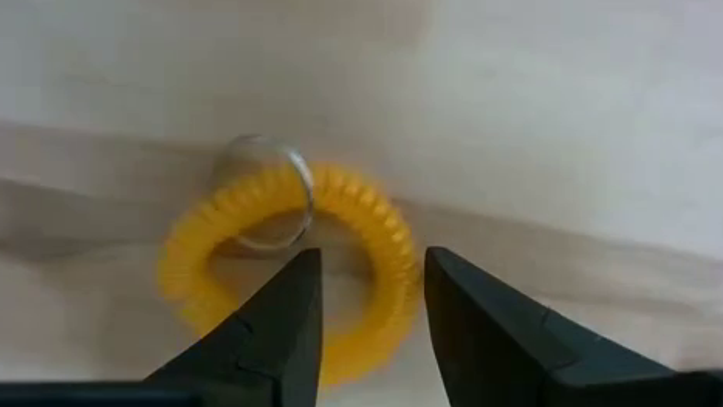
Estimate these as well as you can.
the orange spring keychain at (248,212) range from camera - 0.107 m
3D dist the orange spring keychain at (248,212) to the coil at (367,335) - 0.038 m
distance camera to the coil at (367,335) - 0.114 m
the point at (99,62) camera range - 0.105 m
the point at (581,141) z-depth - 0.115 m
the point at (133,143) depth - 0.109 m
